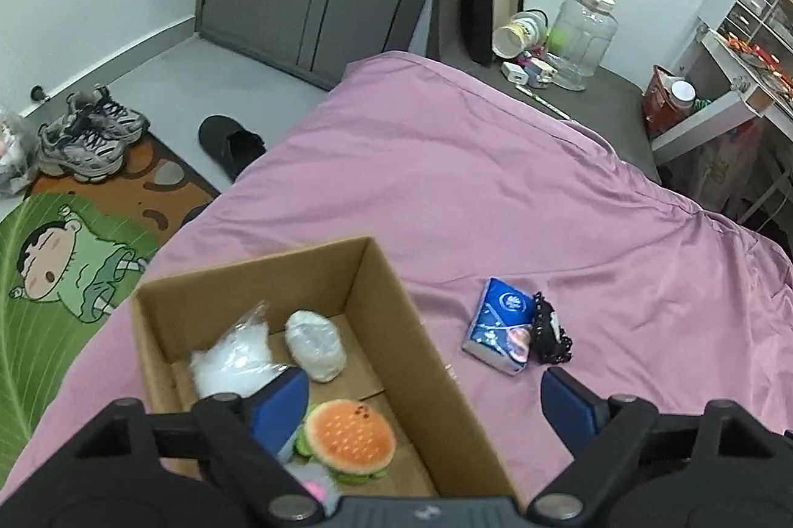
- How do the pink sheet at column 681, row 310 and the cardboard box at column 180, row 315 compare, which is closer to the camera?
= cardboard box
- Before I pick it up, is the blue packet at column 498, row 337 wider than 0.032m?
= yes
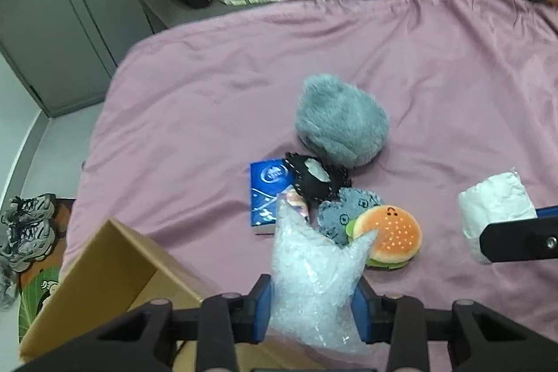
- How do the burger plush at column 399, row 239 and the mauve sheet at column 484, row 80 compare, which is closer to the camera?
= burger plush
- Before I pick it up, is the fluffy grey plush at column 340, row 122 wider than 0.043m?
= yes
